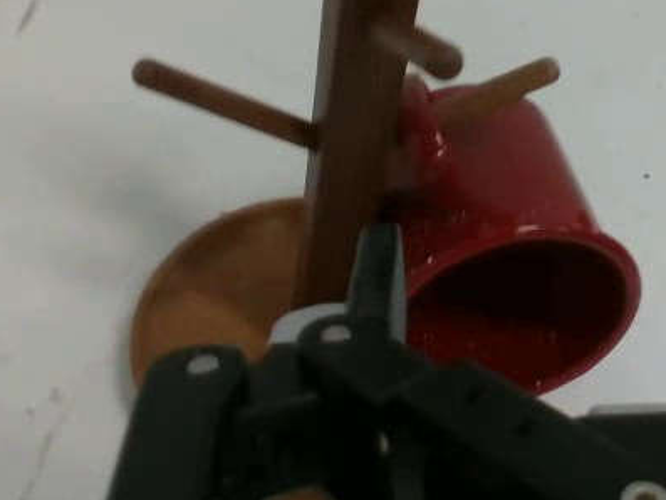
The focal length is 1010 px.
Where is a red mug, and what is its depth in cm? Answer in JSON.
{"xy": [520, 287], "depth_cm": 43.0}
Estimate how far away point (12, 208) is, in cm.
45.3
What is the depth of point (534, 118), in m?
0.394
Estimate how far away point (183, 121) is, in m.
0.511
